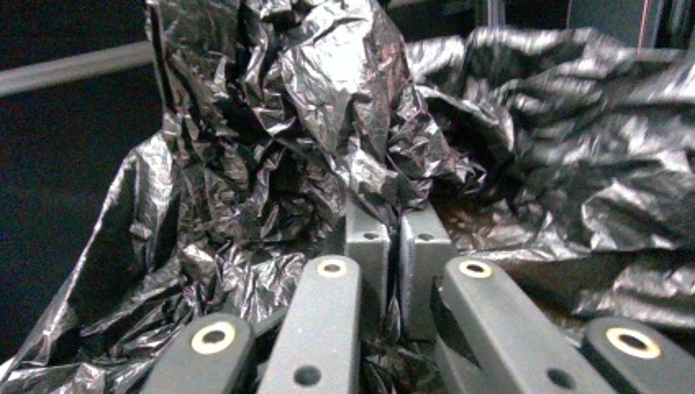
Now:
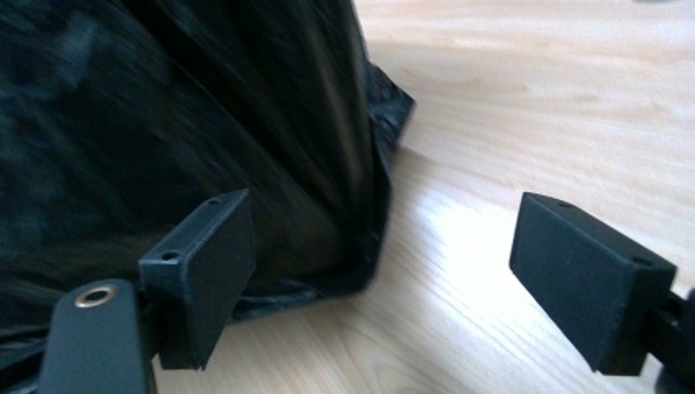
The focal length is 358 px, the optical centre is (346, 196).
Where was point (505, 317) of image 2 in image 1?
out of view
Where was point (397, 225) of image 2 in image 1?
out of view
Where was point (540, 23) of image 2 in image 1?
out of view
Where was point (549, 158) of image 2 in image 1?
out of view
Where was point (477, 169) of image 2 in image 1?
out of view
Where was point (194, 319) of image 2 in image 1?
on the gripper
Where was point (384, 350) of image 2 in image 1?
out of view
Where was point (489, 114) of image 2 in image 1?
out of view
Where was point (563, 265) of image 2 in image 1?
on the gripper
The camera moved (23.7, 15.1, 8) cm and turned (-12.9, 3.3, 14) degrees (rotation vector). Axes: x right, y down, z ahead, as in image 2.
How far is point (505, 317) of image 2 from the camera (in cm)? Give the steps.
Match in image 1: out of view, so can't triangulate
Estimated depth ≈ 16.2 cm
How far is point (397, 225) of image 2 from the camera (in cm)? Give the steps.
Match in image 1: out of view, so can't triangulate
Estimated depth ≈ 22.2 cm
